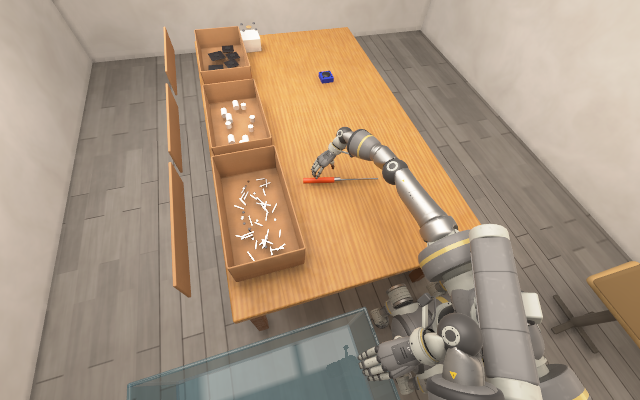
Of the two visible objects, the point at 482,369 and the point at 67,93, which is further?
the point at 67,93

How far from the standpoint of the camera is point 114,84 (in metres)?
2.747

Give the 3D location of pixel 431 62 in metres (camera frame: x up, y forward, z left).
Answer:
(1.643, 3.330, -1.332)

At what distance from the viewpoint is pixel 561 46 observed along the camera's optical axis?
2218mm

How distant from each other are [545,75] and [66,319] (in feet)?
12.808

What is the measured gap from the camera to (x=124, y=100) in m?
2.635

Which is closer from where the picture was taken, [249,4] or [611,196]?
[611,196]

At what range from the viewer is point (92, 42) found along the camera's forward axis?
2.760m

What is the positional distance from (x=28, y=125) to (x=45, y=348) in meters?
1.402

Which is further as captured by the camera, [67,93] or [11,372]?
[67,93]

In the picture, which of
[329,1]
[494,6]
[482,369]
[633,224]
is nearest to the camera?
[482,369]

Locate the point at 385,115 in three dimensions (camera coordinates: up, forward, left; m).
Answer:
(0.502, 1.655, -0.389)

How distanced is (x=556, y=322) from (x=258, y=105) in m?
2.320

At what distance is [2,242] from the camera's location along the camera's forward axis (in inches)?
57.86

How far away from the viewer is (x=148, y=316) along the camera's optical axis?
65.50 inches

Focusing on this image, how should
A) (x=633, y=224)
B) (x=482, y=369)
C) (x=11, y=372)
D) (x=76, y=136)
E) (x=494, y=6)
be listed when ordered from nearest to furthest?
1. (x=482, y=369)
2. (x=11, y=372)
3. (x=633, y=224)
4. (x=76, y=136)
5. (x=494, y=6)

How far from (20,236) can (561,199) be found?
382.0 cm

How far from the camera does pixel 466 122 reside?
9.158 ft

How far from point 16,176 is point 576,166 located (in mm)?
3973

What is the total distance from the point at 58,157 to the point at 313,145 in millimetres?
1975

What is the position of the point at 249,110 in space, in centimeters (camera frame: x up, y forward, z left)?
(51.1, 159.2, 40.3)

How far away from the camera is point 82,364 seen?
1.516 m

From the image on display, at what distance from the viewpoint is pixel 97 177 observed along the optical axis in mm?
2160
